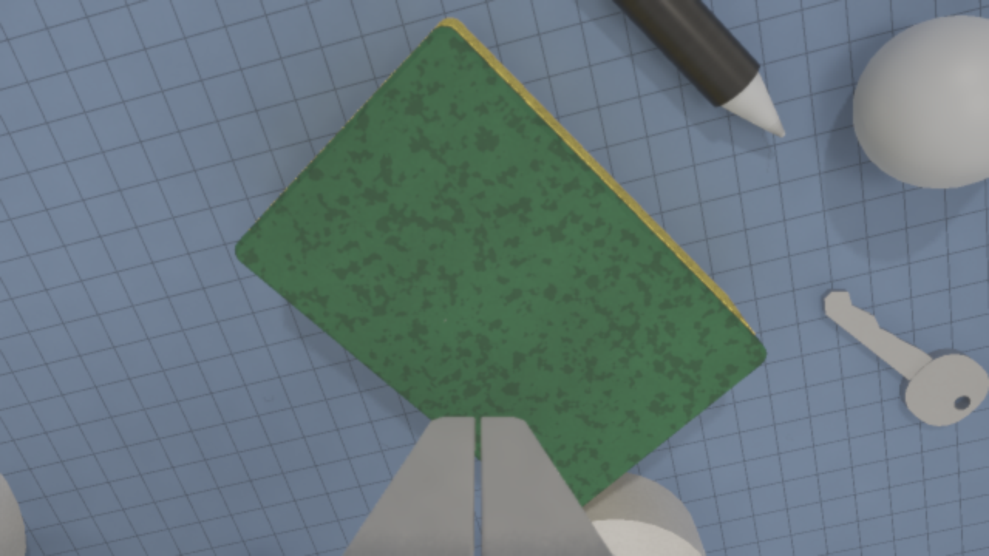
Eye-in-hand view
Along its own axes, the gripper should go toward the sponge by 4 mm to the right and 4 mm up.
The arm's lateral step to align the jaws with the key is 104 mm to the right.
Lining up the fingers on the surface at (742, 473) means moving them 66 mm to the right and 62 mm down.
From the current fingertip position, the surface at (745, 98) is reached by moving 53 mm to the right, 33 mm up and 66 mm forward.
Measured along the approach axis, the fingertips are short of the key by 73 mm.
